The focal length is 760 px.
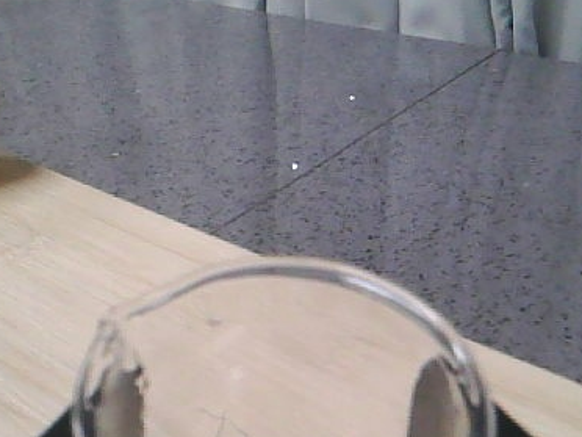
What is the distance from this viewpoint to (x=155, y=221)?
28.6 centimetres

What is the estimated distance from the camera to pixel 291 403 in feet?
0.425

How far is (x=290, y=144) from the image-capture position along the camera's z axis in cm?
39.4

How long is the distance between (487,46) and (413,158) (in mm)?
196

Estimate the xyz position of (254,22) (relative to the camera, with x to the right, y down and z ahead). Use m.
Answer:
(-0.029, -0.156, 0.609)

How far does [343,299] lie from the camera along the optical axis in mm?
115

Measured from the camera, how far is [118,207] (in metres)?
0.295

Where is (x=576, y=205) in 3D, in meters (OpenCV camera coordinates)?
(0.122, -0.005, 0.329)

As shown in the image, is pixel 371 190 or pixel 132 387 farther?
pixel 371 190

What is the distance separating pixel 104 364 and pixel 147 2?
61.1 centimetres

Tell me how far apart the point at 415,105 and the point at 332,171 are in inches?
3.90

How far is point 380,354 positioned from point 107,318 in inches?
5.03

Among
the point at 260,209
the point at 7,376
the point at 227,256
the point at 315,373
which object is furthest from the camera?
the point at 260,209

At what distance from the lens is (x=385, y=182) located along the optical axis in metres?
0.353

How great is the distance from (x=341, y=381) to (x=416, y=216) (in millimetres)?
203

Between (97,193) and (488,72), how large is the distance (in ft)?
0.934

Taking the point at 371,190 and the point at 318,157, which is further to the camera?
the point at 318,157

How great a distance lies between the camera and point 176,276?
253mm

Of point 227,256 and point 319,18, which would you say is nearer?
point 227,256

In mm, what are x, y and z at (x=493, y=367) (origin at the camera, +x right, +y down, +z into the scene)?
(55, 40, 208)

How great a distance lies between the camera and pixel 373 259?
0.965 ft

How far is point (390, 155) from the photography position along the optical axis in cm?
38.0

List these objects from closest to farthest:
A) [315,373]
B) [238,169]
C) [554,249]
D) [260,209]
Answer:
[315,373] → [554,249] → [260,209] → [238,169]
